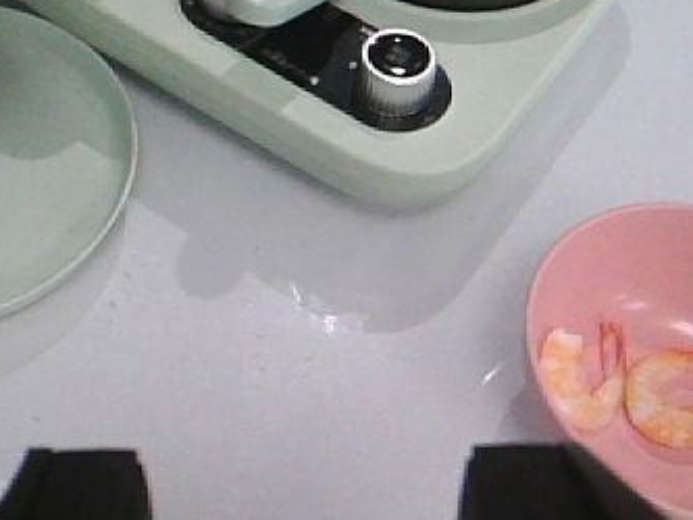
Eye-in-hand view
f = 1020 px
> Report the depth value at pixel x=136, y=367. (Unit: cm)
42.2cm from the camera.
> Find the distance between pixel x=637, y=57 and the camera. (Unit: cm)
About 54.6cm.
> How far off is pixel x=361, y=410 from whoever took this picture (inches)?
It's 16.7in away.
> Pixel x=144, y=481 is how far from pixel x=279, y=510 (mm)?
Around 299mm, point to point.
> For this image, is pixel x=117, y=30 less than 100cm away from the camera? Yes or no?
yes
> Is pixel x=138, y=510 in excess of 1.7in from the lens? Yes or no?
yes
